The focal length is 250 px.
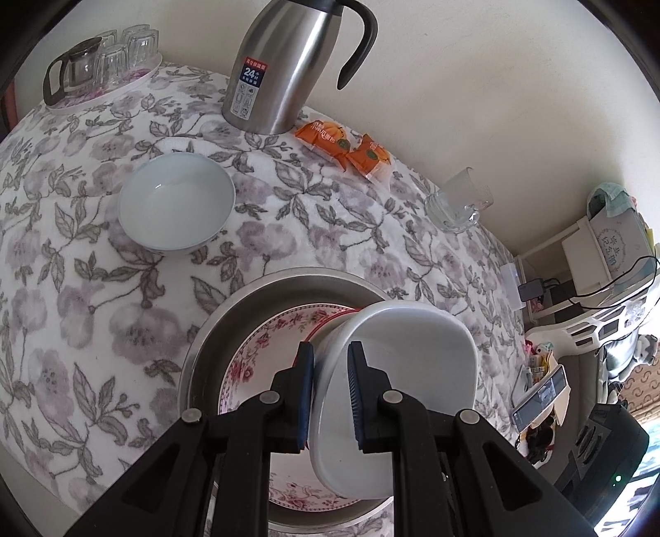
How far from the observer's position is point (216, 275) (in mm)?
231

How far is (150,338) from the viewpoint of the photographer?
7.13 inches

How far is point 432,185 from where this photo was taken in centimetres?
48.5

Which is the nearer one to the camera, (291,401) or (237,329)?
(291,401)

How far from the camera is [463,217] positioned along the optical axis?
38.0cm

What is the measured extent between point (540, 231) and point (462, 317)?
489 millimetres

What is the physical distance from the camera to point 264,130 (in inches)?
12.45

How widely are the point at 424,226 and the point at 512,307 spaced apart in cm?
32.4

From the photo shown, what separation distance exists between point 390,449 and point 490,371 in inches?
16.43

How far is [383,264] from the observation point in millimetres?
334

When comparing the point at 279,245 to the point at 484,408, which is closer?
the point at 279,245

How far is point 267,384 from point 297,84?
13.96 inches

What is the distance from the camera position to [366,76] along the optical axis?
0.348m

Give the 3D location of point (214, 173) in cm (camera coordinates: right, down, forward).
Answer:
(-11.3, -10.9, 21.5)

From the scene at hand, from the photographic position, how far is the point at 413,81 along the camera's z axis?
336 millimetres

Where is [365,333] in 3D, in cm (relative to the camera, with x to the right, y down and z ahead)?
(2.3, 3.1, 15.7)

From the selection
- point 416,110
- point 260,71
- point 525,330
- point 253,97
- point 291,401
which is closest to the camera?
point 291,401

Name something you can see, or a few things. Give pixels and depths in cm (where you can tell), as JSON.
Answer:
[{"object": "white squarish bowl", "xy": [412, 351], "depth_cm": 16.3}, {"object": "floral plate", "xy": [255, 363], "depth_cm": 18.2}, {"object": "round pale bowl", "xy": [177, 202], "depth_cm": 21.2}, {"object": "glass mug", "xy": [458, 202]}, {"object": "steel basin", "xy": [255, 297], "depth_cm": 18.3}, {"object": "steel thermos jug", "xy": [284, 70], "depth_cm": 23.1}]
